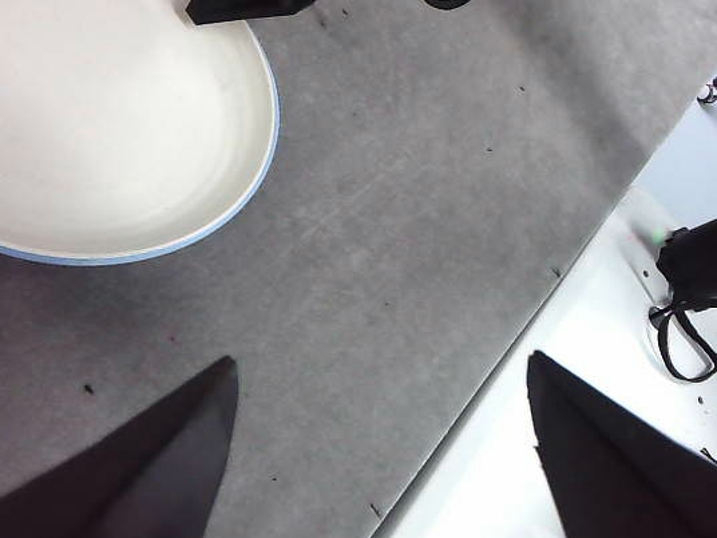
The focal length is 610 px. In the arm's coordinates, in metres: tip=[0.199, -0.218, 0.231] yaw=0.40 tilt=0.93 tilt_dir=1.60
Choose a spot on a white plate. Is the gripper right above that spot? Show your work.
White plate: at (82, 105)
Where the gripper would land: (197, 473)
Offset right in the image ~ -0.085 m
Offset up in the image ~ 0.165 m
Image right, in the arm's axes = (cos(yaw), sin(yaw)) = (cos(0.40), sin(0.40)) = (0.921, 0.389)
Image up, in the arm's axes = (-sin(yaw), cos(yaw)) = (-0.389, 0.921)
Move = offset right * image right + offset up * image up = -0.085 * (0.921, 0.389) + 0.165 * (-0.389, 0.921) = (-0.142, 0.119) m
Goal = tip + move = (0.199, -0.218) + (-0.142, 0.119) = (0.057, -0.099) m
Distance to move = sqrt((-0.142)**2 + 0.119**2) = 0.185 m
Lined up (within 0.02 m)? 0.185 >= 0.02, so no
